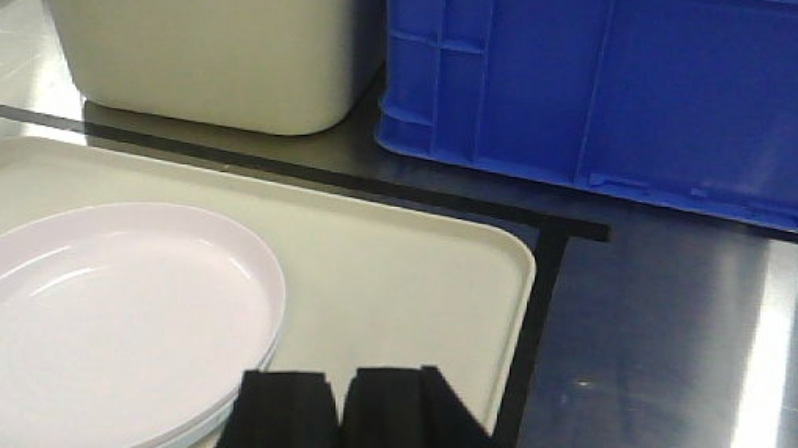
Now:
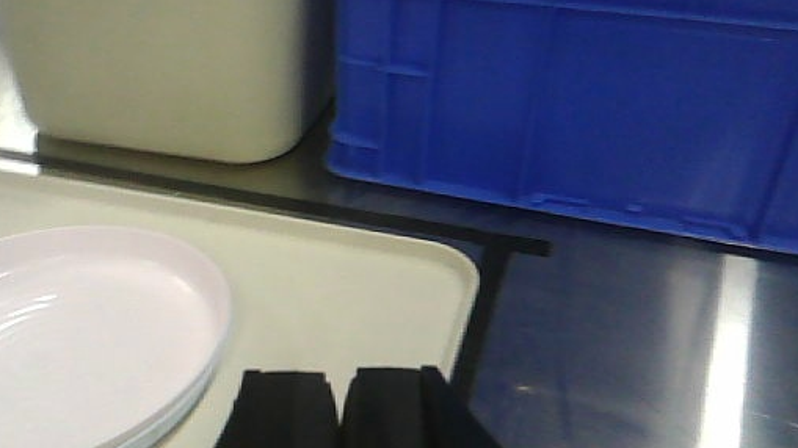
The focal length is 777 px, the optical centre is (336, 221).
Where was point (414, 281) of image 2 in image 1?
[469, 265]
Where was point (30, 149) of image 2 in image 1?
[81, 118]
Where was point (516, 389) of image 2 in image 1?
[576, 384]
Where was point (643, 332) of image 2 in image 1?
[705, 325]
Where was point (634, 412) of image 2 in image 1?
[694, 413]
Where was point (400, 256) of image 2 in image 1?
[454, 238]
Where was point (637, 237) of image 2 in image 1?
[698, 222]
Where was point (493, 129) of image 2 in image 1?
[552, 108]
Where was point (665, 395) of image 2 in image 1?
[727, 392]
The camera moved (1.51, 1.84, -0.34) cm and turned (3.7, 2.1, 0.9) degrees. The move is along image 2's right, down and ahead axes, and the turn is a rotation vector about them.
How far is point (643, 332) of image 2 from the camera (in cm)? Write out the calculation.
Same point in image 1: (705, 325)
Lens distortion: small
With the camera's turn undone = (705, 325) rotated by (-3.7, -2.1, -0.9) degrees = (676, 369)
Parallax in y = 369 − 332 = 37 px
Pixels from centre = 369 − 221 = 148 px
Depth = (focal length × move down − pixels from centre × move ahead) ÷ parallax = (777 × 1.84 − 148 × (-0.34)) ÷ 37 = (1429.68 − (-50.32)) ÷ 37 = 1480 ÷ 37 = 40.0 cm
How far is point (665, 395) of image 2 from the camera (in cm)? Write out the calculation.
Same point in image 1: (727, 392)
Lens distortion: small
With the camera's turn undone = (727, 392) rotated by (-3.7, -2.1, -0.9) degrees = (701, 436)
Parallax in y = 436 − 395 = 41 px
Pixels from centre = 436 − 221 = 215 px
Depth = (focal length × move down − pixels from centre × move ahead) ÷ parallax = (777 × 1.84 − 215 × (-0.34)) ÷ 41 = (1429.68 − (-73.1)) ÷ 41 = 1502.78 ÷ 41 = 36.7 cm
